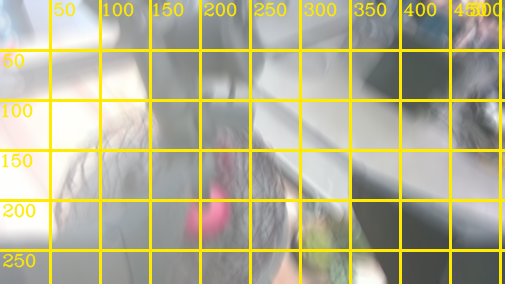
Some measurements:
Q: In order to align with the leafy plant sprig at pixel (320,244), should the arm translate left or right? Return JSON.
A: {"estimate": "right"}
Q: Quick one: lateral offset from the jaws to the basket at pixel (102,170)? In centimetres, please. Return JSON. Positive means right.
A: {"right_cm": -27.7}
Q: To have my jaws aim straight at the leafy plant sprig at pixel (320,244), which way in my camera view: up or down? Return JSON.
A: {"estimate": "down"}
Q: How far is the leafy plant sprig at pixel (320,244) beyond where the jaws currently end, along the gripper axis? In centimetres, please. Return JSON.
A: {"estimate_cm": 21.2}
